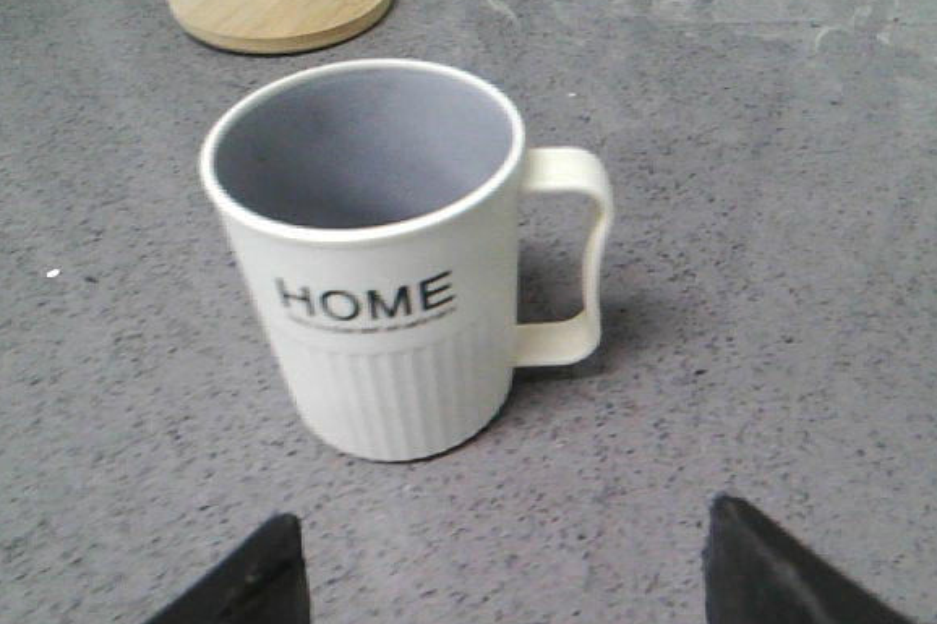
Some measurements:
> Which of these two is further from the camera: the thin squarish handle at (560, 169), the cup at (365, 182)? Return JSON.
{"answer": "cup"}
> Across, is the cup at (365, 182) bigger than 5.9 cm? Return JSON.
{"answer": true}
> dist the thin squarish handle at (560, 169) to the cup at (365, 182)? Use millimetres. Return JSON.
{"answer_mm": 73}
